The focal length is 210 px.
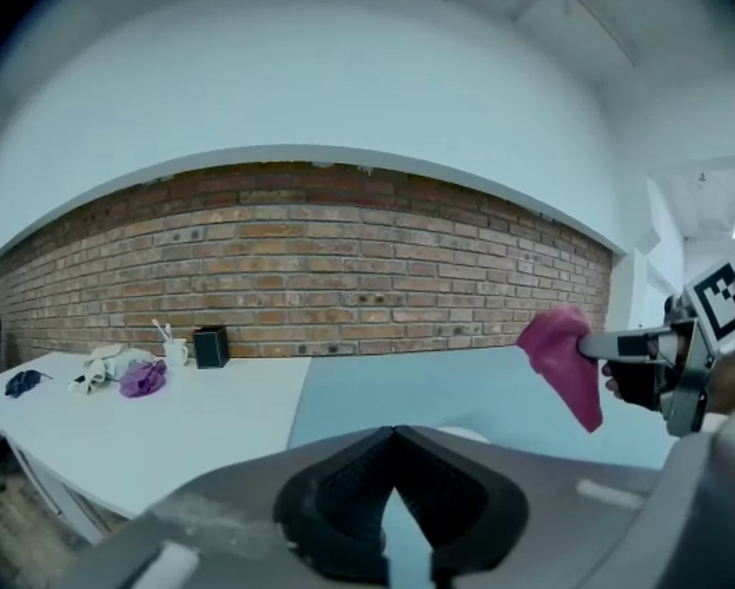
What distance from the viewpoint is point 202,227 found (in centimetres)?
61.1

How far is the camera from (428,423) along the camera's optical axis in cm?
33.4

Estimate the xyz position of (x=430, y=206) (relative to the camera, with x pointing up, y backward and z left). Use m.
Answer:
(0.324, -0.719, -0.223)

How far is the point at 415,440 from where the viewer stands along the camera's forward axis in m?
0.077

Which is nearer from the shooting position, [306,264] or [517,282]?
[306,264]

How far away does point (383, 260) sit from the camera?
0.707m

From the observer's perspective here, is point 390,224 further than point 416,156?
Yes

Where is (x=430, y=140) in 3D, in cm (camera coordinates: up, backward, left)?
(49.4, -57.6, -18.8)

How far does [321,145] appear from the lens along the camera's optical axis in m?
0.536

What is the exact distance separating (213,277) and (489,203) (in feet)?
3.491

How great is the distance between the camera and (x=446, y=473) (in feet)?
0.181

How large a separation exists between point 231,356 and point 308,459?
0.753 m

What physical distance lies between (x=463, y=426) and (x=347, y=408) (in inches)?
9.25

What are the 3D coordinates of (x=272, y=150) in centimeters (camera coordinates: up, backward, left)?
(42.7, -53.7, 27.8)

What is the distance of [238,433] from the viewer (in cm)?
28.7

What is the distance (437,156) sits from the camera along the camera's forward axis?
583mm

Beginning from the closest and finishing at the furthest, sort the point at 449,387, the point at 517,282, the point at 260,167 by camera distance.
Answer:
the point at 449,387, the point at 260,167, the point at 517,282

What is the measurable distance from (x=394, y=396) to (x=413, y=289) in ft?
1.299

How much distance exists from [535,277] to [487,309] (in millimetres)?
328

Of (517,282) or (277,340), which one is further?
(517,282)

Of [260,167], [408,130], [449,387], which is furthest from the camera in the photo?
[260,167]

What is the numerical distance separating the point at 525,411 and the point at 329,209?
78.3 centimetres

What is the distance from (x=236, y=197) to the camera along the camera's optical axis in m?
0.624
